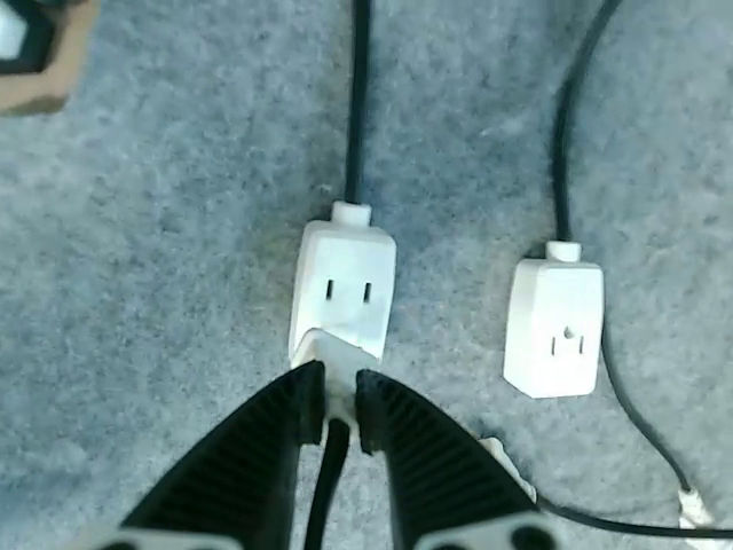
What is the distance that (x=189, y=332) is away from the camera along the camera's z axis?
169mm

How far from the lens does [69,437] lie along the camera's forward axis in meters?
0.169

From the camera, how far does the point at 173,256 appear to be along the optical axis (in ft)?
0.523

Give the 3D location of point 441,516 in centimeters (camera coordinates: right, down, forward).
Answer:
(1.0, 4.0, 8.6)

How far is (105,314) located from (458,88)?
0.434 feet

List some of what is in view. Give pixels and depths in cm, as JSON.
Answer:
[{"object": "socket", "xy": [344, 285], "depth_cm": 15.8}, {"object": "plug", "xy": [337, 402], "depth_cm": 12.4}]

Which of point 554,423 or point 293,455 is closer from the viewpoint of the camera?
point 293,455

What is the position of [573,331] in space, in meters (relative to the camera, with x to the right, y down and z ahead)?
(0.070, 0.020, 0.187)

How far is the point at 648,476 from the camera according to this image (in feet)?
0.874

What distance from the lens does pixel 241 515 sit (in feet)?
0.277

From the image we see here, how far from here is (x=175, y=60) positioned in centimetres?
14.3

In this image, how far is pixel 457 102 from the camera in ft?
0.560

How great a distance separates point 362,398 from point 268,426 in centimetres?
2.5

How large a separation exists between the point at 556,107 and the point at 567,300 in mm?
68

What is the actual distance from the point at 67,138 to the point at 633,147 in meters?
0.190

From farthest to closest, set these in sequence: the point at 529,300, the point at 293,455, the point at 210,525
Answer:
the point at 529,300
the point at 293,455
the point at 210,525

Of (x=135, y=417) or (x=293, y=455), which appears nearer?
(x=293, y=455)

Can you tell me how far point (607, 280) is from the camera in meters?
0.214
